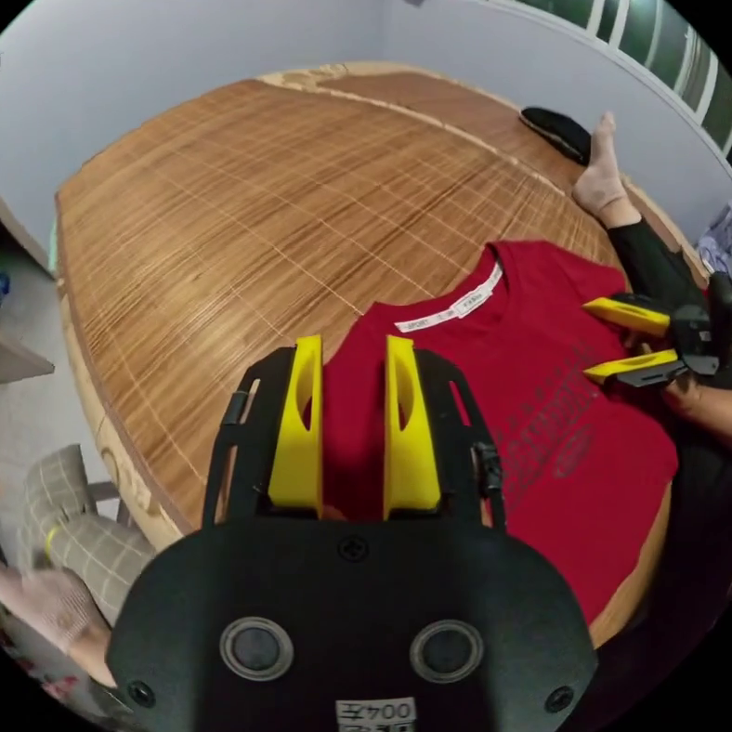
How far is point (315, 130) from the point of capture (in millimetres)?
402

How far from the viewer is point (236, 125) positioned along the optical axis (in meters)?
0.411

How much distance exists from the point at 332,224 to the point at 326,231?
0.016 metres

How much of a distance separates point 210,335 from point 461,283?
28.4cm

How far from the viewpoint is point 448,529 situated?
0.172 ft

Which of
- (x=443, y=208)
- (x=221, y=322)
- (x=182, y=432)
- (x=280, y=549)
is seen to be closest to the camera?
(x=280, y=549)

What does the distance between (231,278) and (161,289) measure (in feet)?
0.312

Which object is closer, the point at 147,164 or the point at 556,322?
the point at 556,322

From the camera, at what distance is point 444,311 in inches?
10.57

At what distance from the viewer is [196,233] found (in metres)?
0.279

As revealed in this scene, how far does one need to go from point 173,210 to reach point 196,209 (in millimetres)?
49

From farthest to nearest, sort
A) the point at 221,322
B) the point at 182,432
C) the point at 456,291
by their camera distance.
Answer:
the point at 456,291, the point at 221,322, the point at 182,432

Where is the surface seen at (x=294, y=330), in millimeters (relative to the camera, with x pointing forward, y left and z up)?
(246, 69, 34)

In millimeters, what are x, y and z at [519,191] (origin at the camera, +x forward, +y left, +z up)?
(385, -303, 326)

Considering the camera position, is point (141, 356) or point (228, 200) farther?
point (228, 200)

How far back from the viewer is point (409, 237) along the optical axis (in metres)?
0.307

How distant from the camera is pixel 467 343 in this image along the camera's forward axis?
0.257 meters

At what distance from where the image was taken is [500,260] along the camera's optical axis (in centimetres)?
30.1

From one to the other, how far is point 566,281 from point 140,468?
566 millimetres

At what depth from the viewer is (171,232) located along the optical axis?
277 mm

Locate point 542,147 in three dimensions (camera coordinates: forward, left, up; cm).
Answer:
(52.8, -57.5, 66.8)

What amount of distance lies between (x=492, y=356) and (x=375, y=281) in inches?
5.88

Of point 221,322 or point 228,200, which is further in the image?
point 228,200
